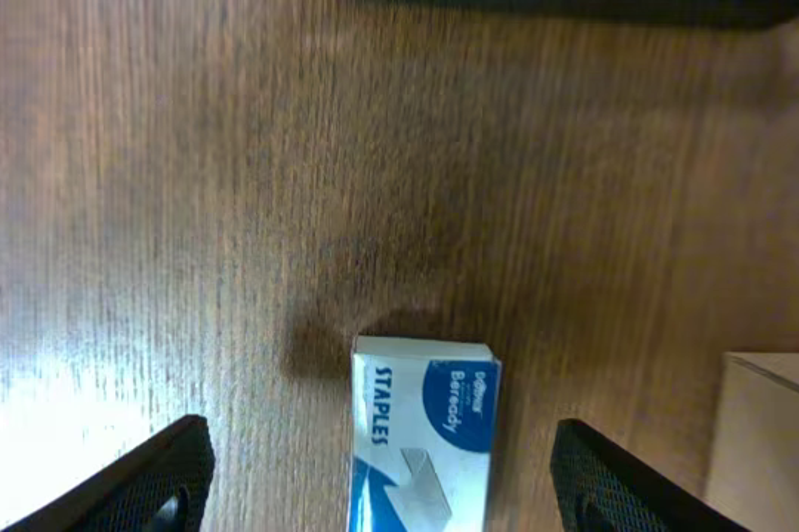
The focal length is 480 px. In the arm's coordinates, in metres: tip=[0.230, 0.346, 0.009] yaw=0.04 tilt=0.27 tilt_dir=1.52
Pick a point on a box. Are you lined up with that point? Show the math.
Box: at (425, 382)
Spot straight below the gripper: (381, 424)
Error right in the picture: about 0.008 m
Error up in the picture: about 0.010 m
Picture right, in the arm's axes = (cos(yaw), sin(yaw)) = (cos(0.04), sin(0.04)) = (0.999, 0.040)
Picture up, in the arm's axes = (-sin(yaw), cos(yaw)) = (-0.040, 0.999)
Move = error right * picture right + error up * picture up = 0.008 * (0.999, 0.040) + 0.010 * (-0.040, 0.999) = (0.008, 0.010) m
Goal = tip + move = (0.230, 0.346) + (0.008, 0.010) = (0.238, 0.356) m
Distance to move = sqrt(0.008^2 + 0.010^2) = 0.013 m
Lined up (within 0.02 m)? 0.013 < 0.02, so yes
